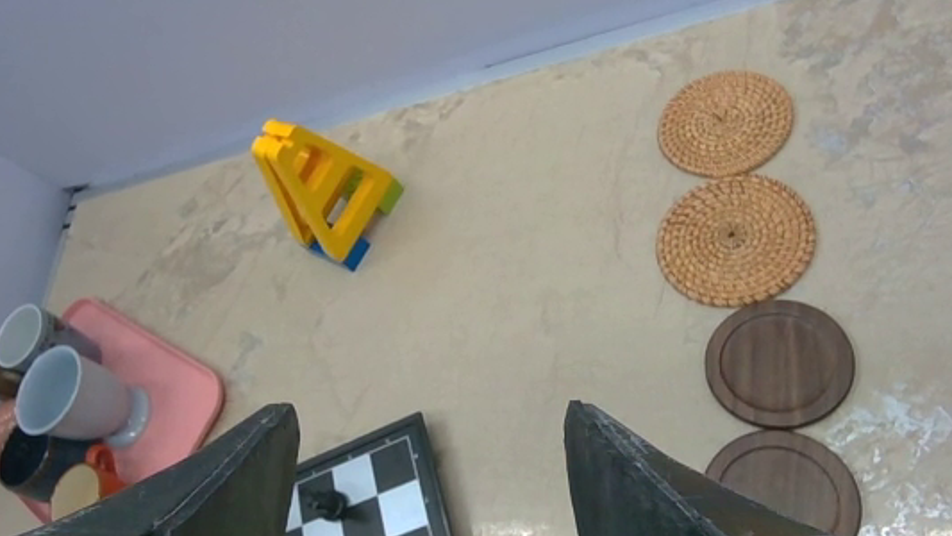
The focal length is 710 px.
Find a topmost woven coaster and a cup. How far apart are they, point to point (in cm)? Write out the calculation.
Topmost woven coaster: pixel (727, 124), depth ≈ 54.8 cm
Cup: pixel (72, 397), depth ≈ 63.0 cm
Gap in the image plane ≈ 59.9 cm
Depth gap = 63.0 - 54.8 = 8.2 cm
Total distance = √(gap in the image plane² + depth gap²) = √(59.9² + 8.2²) = 60.5 cm
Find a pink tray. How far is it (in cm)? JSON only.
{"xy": [188, 392], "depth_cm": 70.0}
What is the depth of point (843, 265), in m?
0.471
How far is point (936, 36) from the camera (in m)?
0.504
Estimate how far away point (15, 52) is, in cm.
75.2
